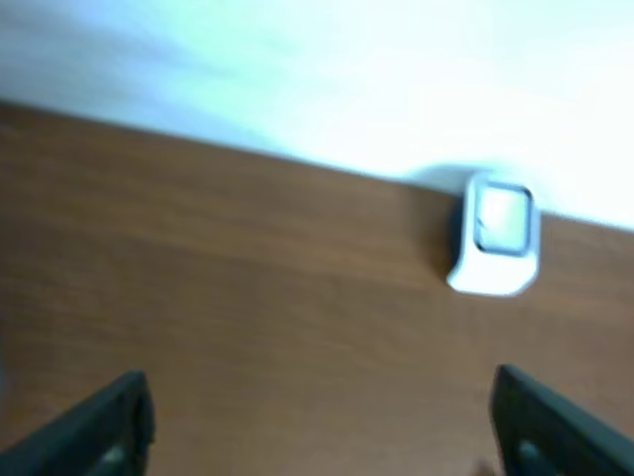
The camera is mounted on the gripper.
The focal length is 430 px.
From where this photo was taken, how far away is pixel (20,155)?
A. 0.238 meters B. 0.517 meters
B
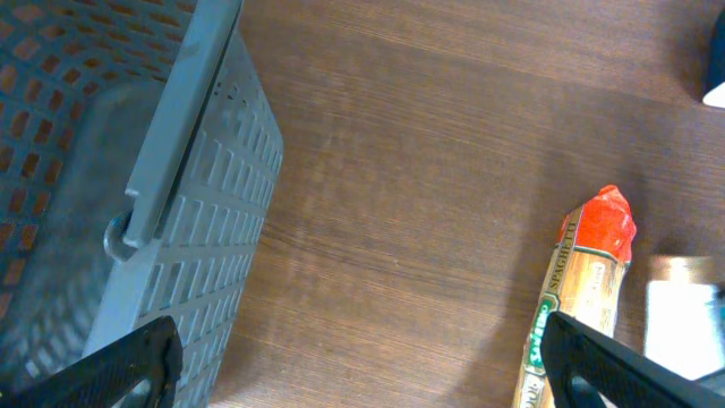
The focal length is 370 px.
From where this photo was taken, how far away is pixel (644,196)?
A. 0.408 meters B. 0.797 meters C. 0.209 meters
A
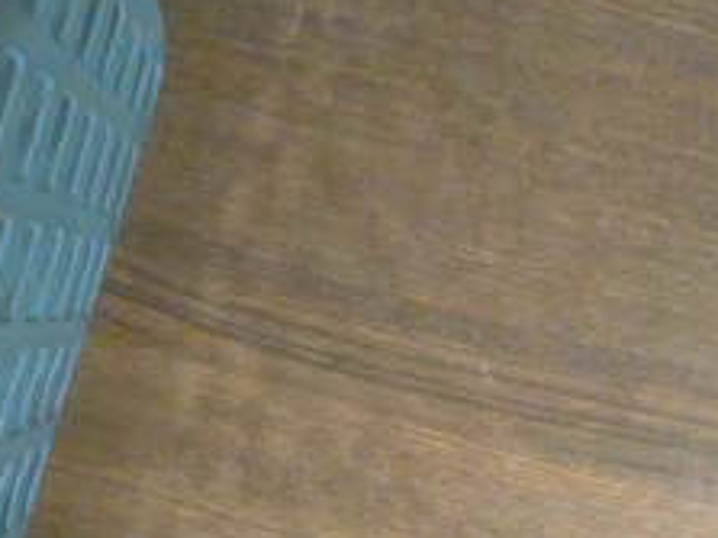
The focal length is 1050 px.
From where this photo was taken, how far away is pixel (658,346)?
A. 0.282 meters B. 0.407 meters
B
